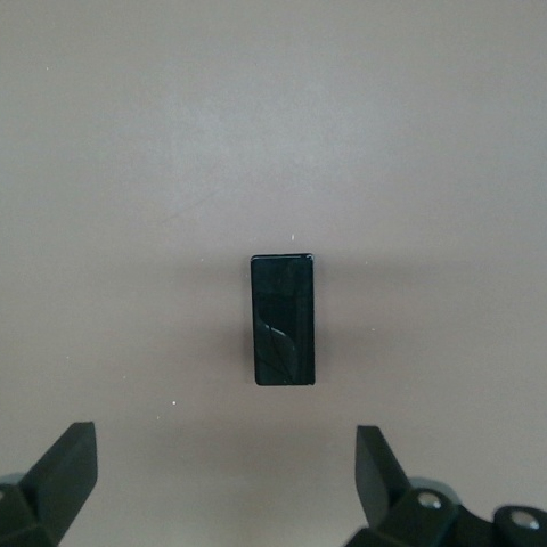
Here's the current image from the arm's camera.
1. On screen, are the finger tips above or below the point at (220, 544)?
The finger tips appear above the point at (220, 544) in the picture.
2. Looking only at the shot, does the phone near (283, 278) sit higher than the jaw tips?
Yes.
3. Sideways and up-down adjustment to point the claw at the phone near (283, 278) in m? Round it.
Lining up the fingers on the phone near (283, 278) means moving them 0.04 meters right and 0.02 meters up.
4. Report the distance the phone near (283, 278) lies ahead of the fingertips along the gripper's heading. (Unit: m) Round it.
Depth-wise, along the approach, the phone near (283, 278) lies in front of the fingers by 0.35 meters.
